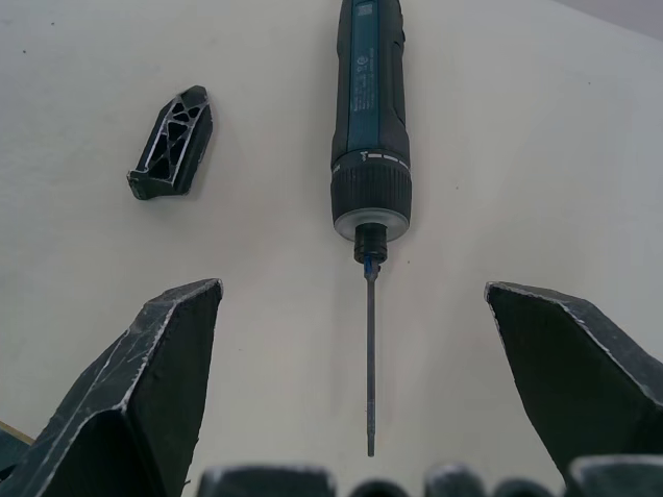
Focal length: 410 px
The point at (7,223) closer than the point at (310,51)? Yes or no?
Yes
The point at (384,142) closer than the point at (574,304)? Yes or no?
No
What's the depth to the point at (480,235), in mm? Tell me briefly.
Along the camera's viewing axis, the point at (480,235) is 198mm out.
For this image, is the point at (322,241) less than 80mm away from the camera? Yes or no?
No
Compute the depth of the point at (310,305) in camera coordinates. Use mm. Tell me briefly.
Seen from the camera, the point at (310,305) lies at a depth of 184mm.
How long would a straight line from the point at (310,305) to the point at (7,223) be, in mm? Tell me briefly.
The segment joining the point at (310,305) and the point at (7,223) has a length of 148mm.
